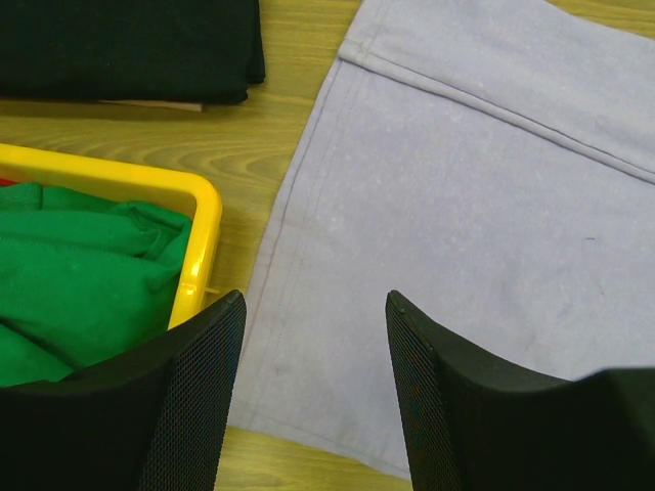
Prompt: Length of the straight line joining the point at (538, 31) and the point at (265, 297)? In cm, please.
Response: 28.6

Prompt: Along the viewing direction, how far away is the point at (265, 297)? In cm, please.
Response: 27.6

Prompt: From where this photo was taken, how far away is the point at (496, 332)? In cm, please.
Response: 27.0

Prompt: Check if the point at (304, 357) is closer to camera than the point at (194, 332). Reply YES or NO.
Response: NO

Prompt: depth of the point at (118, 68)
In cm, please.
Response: 26.2

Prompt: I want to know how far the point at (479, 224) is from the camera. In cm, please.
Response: 28.2

